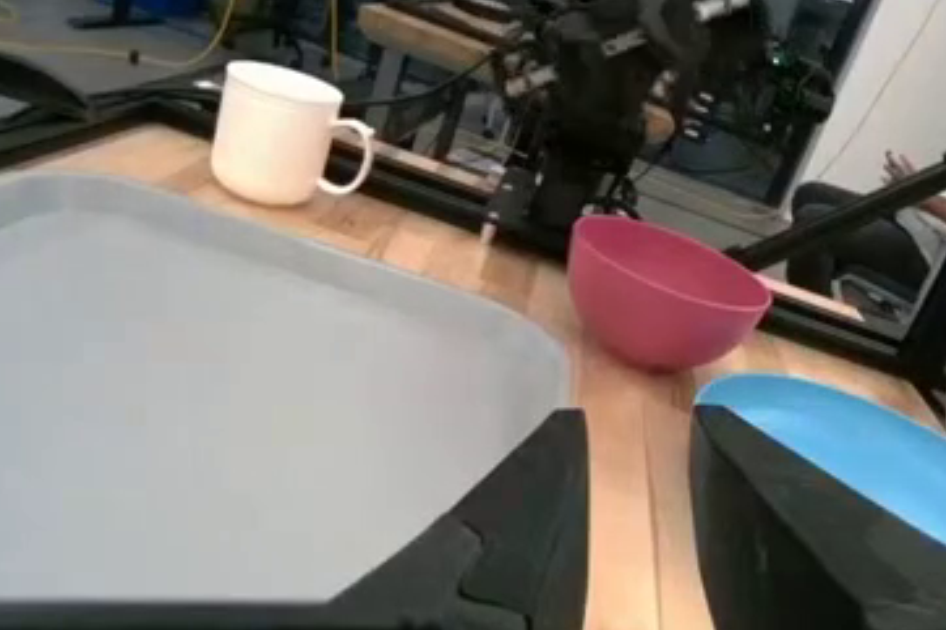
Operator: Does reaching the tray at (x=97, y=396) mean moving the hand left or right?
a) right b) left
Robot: b) left
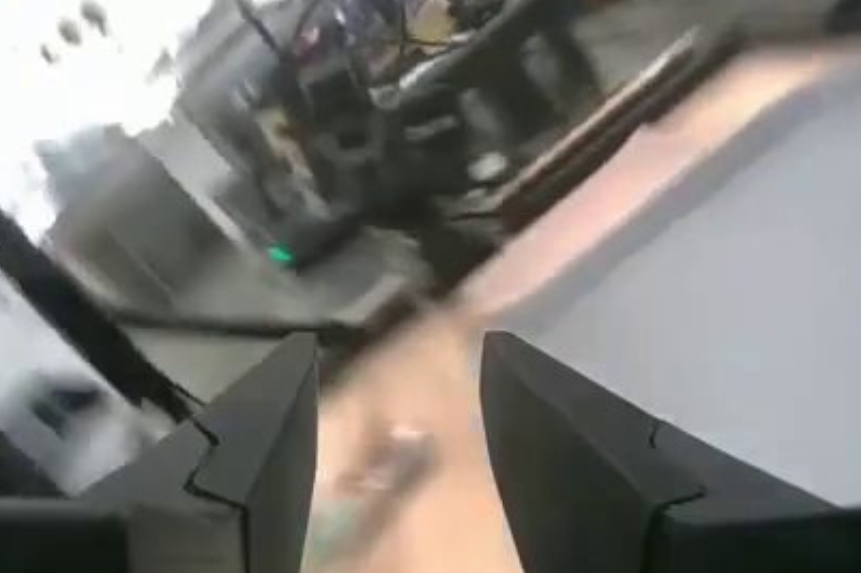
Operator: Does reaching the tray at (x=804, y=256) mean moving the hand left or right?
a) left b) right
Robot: b) right
